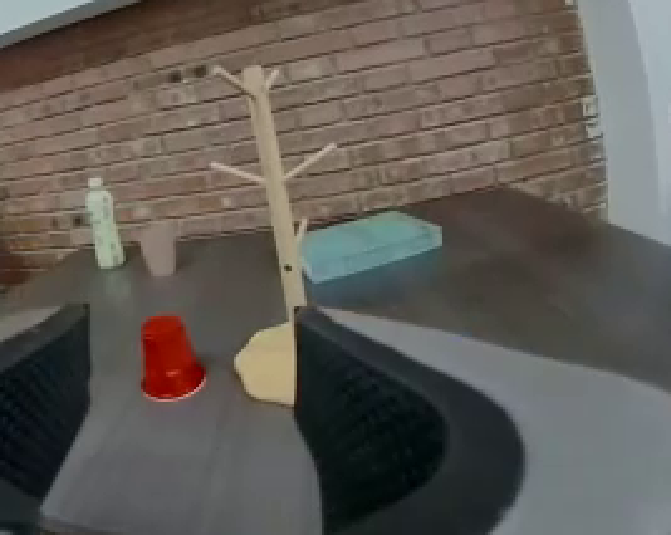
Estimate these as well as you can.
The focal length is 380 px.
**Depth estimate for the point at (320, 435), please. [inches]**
4 in

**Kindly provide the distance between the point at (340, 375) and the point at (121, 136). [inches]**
41 in

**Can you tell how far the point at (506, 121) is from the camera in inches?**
39 in

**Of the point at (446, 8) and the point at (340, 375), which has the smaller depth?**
the point at (340, 375)

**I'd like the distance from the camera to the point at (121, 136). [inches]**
35 in

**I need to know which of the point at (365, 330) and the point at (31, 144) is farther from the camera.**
the point at (31, 144)

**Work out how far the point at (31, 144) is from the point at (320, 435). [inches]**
48 in

